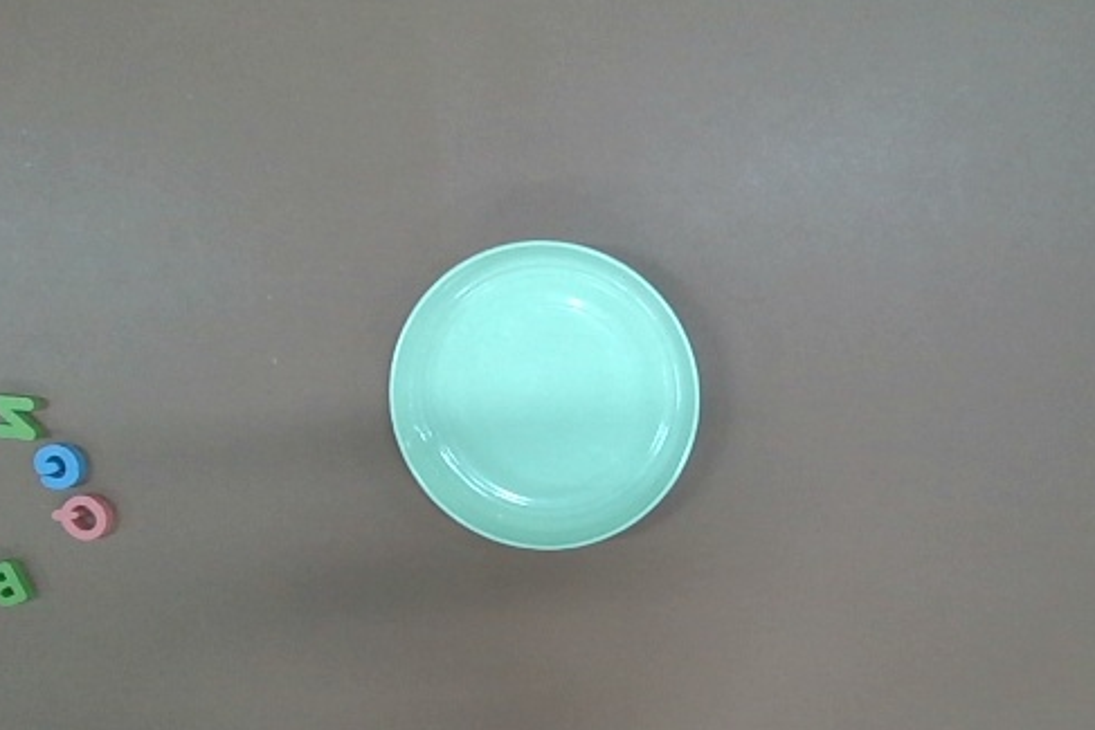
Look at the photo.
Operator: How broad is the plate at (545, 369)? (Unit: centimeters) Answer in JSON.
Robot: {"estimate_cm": 19.7}
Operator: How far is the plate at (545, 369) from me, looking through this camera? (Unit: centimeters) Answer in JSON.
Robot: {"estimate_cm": 57.1}
